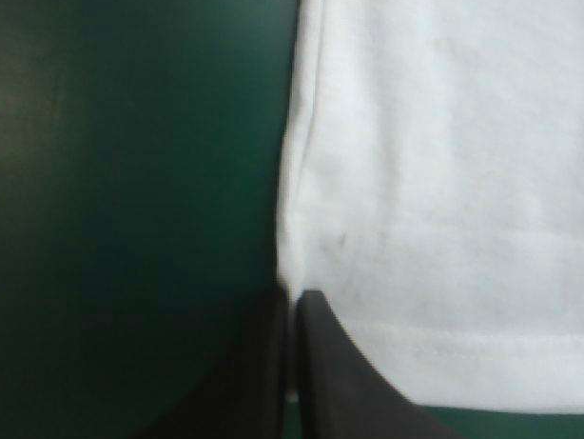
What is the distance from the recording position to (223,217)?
0.359 ft

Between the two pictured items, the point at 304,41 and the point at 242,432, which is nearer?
the point at 242,432

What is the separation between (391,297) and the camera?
4.79 inches

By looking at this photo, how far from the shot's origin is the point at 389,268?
0.118m

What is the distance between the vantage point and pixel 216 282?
114 millimetres

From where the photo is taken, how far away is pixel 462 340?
12.9 cm

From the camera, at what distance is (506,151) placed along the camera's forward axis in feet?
0.388

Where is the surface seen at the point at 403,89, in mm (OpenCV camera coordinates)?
(26, -31, 110)

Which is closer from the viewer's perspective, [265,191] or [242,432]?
[242,432]

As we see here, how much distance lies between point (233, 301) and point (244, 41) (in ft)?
0.198

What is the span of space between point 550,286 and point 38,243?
0.421 ft

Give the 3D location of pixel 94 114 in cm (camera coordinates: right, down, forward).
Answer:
(-4.2, -2.2, 9.9)

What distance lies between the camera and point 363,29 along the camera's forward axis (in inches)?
4.11

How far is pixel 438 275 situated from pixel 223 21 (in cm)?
8.0

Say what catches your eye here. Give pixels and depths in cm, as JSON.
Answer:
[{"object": "T-shirt", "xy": [438, 185], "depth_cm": 11.7}]

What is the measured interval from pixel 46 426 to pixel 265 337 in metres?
0.067

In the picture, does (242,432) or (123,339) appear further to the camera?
(123,339)

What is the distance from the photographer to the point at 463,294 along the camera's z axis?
0.411 ft
